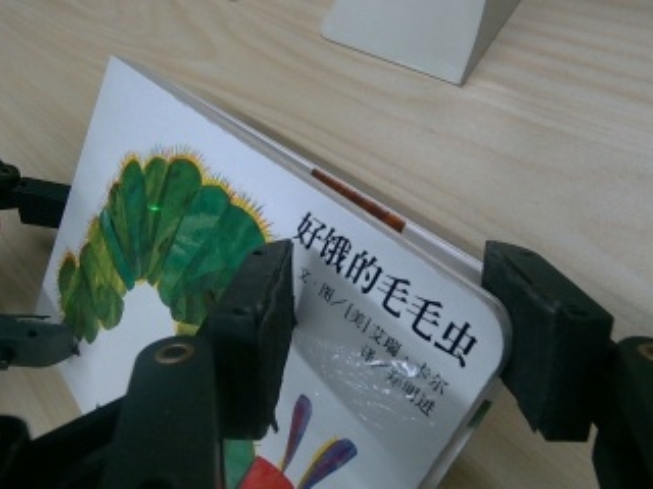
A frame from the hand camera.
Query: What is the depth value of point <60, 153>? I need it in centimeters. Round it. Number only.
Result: 27
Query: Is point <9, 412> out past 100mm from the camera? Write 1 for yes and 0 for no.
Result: 1
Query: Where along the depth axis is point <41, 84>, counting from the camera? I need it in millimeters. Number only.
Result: 303
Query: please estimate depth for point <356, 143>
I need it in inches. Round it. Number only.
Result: 8
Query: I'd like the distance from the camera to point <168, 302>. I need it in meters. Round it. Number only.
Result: 0.14
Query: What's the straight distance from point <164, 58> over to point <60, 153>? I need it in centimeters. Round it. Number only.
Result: 9
